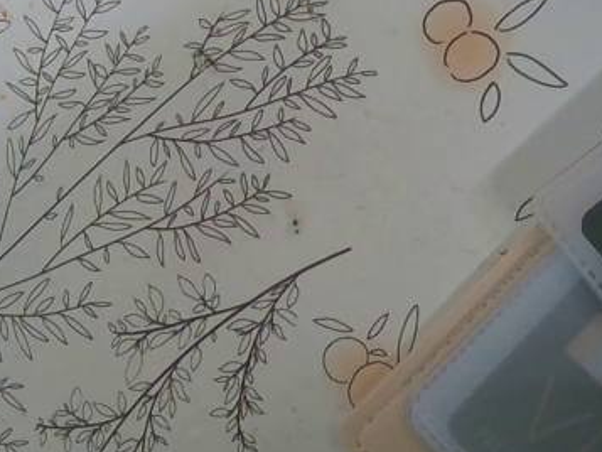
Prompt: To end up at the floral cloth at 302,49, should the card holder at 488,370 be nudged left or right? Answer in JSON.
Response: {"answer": "left"}

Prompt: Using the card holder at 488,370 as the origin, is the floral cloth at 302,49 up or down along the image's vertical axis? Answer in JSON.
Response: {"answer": "up"}

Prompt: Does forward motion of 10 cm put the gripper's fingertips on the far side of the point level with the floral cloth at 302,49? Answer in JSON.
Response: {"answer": true}

